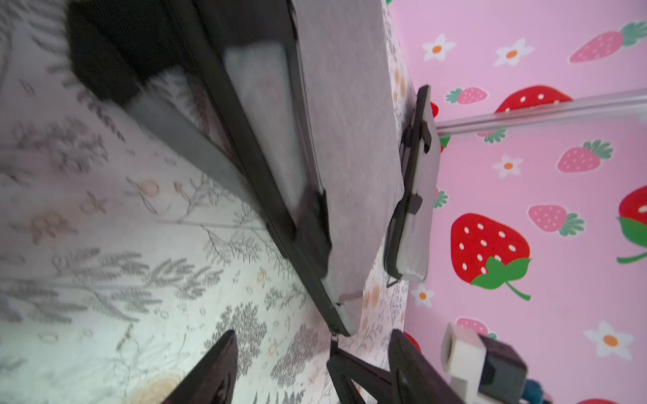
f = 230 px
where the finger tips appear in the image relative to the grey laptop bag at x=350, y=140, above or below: below
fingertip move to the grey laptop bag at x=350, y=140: 0.03 meters to the right / 0.04 meters up / 0.17 meters forward
